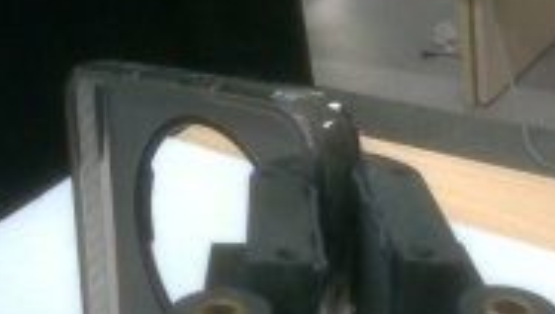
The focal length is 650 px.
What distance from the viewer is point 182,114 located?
15.0cm

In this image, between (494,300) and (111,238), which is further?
(111,238)

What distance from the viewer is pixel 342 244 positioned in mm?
111

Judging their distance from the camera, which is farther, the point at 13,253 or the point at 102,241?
the point at 13,253

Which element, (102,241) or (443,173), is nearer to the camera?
(102,241)

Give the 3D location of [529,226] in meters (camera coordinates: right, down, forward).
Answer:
(0.166, 0.046, 0.423)

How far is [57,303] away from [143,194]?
290 millimetres

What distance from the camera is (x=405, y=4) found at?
2.705m

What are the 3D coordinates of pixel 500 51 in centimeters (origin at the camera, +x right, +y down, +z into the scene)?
(61.9, -29.2, 180.3)

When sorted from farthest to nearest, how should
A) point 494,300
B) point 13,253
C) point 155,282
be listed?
point 13,253 → point 155,282 → point 494,300

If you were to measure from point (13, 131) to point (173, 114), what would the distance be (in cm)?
123.8

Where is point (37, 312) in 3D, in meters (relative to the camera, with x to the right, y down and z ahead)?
(-0.159, 0.103, 0.420)

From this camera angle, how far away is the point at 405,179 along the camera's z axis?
0.340 feet

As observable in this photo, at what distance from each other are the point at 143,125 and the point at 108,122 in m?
0.013

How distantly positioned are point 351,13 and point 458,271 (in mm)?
2757

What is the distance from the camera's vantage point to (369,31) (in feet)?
8.377

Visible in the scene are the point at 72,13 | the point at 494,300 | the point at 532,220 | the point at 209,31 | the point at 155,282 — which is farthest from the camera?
the point at 209,31

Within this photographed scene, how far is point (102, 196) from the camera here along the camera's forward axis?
17.4 cm

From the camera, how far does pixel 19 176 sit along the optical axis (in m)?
1.306

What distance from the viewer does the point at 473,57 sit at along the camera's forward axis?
1797 millimetres

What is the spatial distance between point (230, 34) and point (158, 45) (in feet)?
0.577

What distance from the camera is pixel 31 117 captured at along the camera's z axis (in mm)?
1307

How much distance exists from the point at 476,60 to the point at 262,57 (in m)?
0.630
